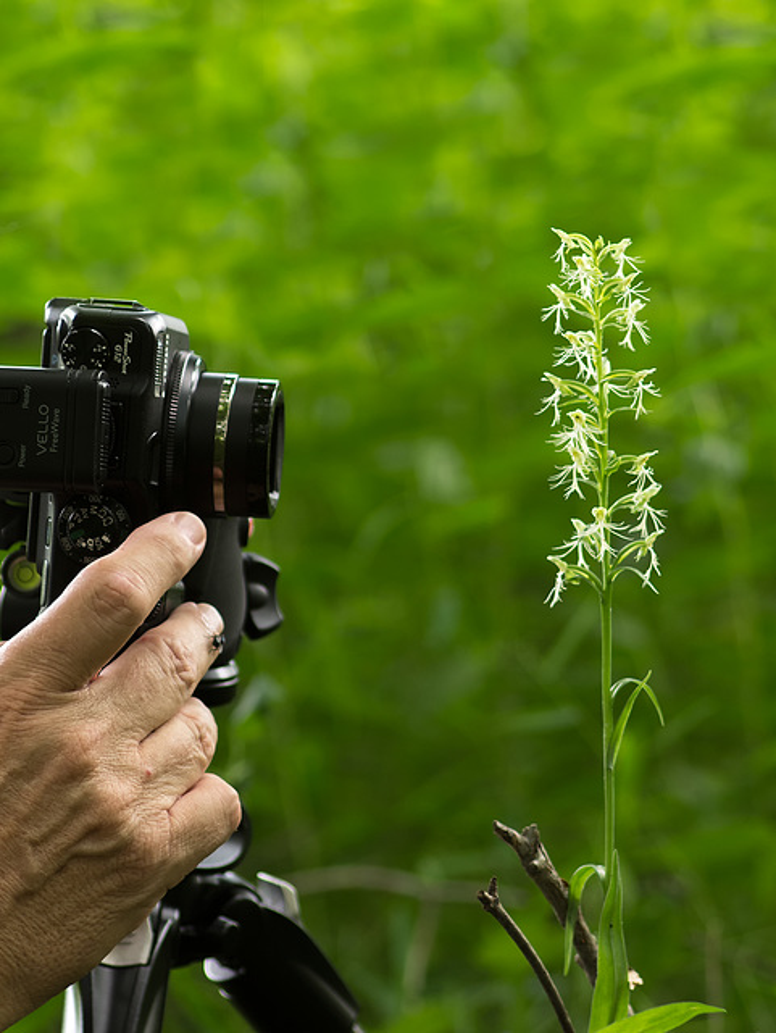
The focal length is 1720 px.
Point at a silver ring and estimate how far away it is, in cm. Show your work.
Location: (221, 439)
Endpoints: (216, 512), (228, 373)
Size in pixels = √((228 − 216)² + (512 − 373)²) = 140 px
Real size ≈ 5.1 cm
Distance = focal length × real size / size in pixels = 1720 × 5.1 / 140 = 62.7 cm
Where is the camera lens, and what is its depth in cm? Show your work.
Location: (221, 441)
Endpoints: (197, 355), (236, 515)
Size in pixels = √((236 − 197)² + (515 − 355)²) = 165 px
Real size ≈ 6.0 cm
Distance = focal length × real size / size in pixels = 1720 × 6.0 / 165 = 62.5 cm
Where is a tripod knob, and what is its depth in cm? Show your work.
Location: (260, 596)
Endpoints: (258, 556), (262, 636)
Size in pixels = √((262 − 258)² + (636 − 556)²) = 80 px
Real size ≈ 3.4 cm
Distance = focal length × real size / size in pixels = 1720 × 3.4 / 80 = 73.1 cm
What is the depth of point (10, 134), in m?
0.977
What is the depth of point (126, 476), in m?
0.614
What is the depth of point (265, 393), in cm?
63.0
